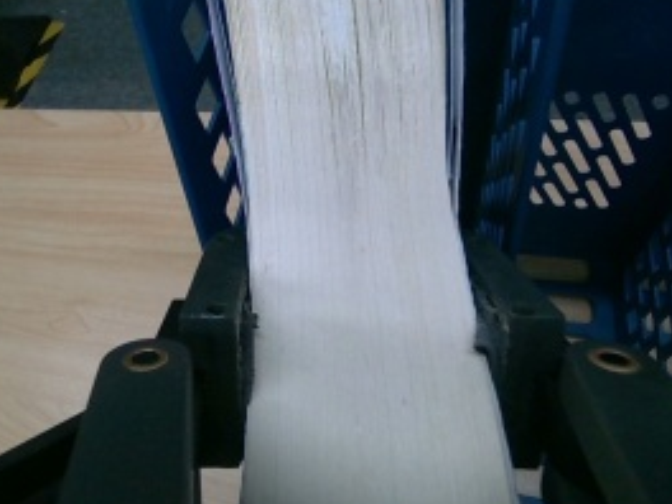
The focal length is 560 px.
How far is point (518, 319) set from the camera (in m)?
0.08

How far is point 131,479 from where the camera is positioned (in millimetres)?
51

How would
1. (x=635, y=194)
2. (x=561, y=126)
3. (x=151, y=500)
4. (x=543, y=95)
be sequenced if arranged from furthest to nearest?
1. (x=635, y=194)
2. (x=561, y=126)
3. (x=543, y=95)
4. (x=151, y=500)

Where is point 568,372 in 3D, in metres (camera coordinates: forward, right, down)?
(0.072, 0.029, 0.015)

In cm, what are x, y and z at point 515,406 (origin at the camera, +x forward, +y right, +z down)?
(7.8, 2.4, 2.1)

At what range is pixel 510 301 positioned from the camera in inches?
3.16

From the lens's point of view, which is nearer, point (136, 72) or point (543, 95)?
point (543, 95)

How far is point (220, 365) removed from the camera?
0.07 meters

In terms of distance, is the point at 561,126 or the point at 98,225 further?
the point at 98,225

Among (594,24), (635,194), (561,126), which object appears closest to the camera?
(594,24)

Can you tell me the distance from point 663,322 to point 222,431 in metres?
0.24

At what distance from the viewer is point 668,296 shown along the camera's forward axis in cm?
25.3

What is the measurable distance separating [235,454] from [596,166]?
240 millimetres

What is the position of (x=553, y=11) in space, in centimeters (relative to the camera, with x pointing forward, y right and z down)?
(10.0, 3.9, -4.3)

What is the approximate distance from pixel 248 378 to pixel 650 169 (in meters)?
0.24

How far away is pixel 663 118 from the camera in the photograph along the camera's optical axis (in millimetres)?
229

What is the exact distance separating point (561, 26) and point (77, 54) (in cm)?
154.1

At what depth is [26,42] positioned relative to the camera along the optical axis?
1412 mm

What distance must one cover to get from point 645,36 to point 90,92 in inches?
53.46

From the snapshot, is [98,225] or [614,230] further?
[98,225]

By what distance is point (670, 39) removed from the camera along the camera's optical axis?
0.20 meters

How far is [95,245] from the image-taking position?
0.39 m

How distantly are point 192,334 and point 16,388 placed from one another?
33.7cm
